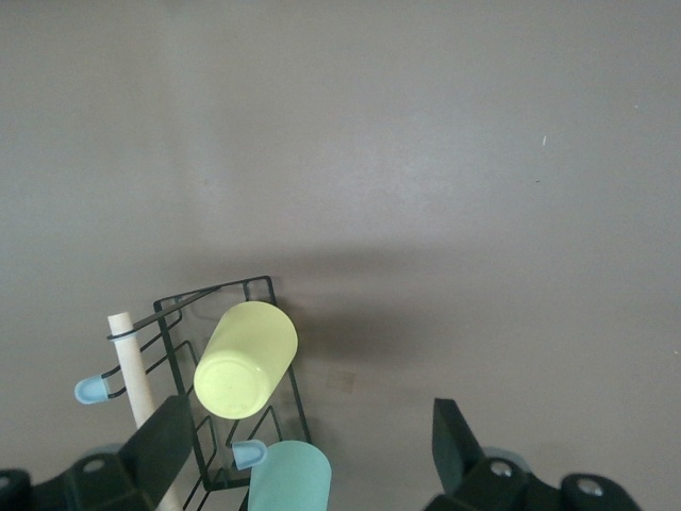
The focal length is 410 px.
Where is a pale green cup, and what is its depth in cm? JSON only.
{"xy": [289, 479], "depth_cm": 33.6}
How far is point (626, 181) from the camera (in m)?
0.414
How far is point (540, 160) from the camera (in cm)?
41.6
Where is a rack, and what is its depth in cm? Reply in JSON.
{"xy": [229, 290], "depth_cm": 44.9}
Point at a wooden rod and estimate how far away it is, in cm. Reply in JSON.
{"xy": [133, 366], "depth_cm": 27.6}
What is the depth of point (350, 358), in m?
0.451
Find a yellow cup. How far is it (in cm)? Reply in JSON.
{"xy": [246, 358], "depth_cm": 30.1}
